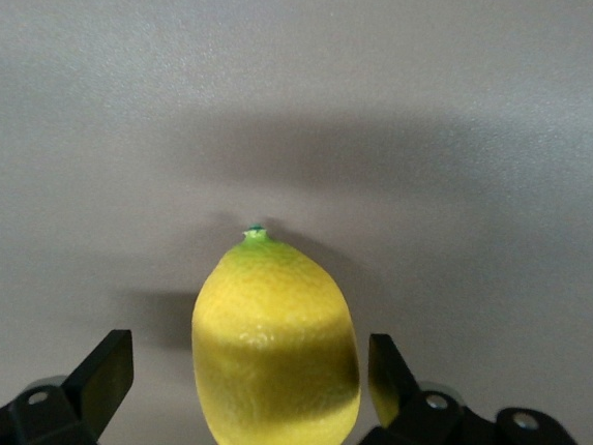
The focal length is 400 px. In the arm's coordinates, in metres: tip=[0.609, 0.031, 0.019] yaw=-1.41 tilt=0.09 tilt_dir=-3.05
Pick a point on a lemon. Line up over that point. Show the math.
Lemon: pixel (275, 339)
Spot straight below the gripper: (251, 352)
Error right in the image ≈ 0.011 m
Error up in the image ≈ 0.024 m
Image right, in the arm's axes = (cos(yaw), sin(yaw)) = (cos(-1.41), sin(-1.41)) = (0.160, -0.987)
Image up, in the arm's axes = (-sin(yaw), cos(yaw)) = (0.987, 0.160)
Move = error right × image right + error up × image up = 0.011 × (0.160, -0.987) + 0.024 × (0.987, 0.160) = (0.025, -0.007) m
Target = tip + move = (0.609, 0.031) + (0.025, -0.007) = (0.634, 0.024) m
Length of the move = √(0.025² + (-0.007)²) = 0.026 m
Lined up before the move (within 0.02 m)? 0.026 ≥ 0.02, so no
